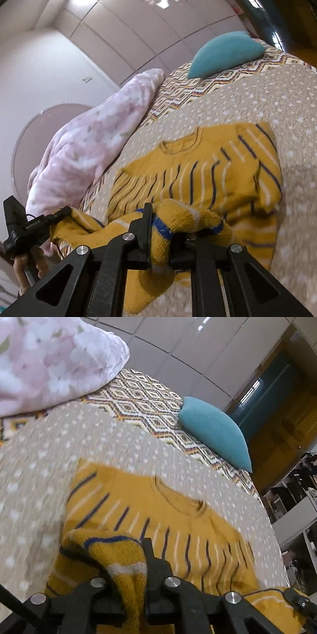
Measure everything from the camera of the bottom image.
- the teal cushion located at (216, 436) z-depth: 31.2 inches.
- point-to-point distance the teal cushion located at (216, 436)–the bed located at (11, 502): 30.1 inches.
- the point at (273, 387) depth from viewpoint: 105.1 inches.
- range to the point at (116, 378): 35.2 inches.
